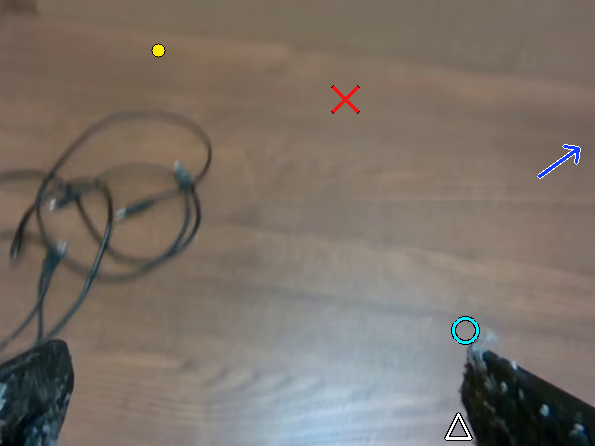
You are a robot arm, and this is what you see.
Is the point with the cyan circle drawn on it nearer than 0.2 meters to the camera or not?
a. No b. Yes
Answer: a
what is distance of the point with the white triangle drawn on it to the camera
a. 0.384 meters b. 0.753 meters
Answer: a
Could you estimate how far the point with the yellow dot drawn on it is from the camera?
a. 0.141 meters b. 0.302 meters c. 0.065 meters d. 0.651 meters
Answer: d
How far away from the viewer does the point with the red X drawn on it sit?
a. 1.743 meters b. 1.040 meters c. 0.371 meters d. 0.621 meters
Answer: d
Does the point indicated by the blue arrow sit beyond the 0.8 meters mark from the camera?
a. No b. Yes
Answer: a
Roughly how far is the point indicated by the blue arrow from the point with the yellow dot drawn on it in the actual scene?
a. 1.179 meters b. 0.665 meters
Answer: b
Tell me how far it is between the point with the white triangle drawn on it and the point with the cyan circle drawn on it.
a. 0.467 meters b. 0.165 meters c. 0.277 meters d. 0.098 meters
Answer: d
